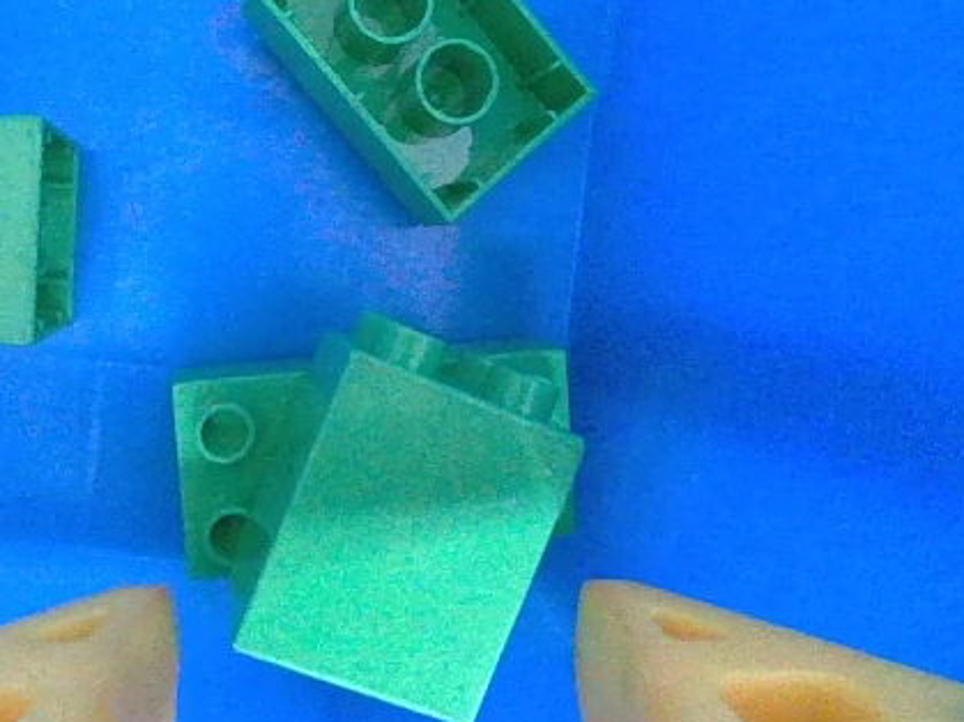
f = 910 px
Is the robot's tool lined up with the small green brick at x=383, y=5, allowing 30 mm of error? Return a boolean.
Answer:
False
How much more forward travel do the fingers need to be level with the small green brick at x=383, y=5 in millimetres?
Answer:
86 mm.
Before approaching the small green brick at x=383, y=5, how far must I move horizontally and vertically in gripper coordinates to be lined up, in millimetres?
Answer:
Right 1 mm; up 51 mm.
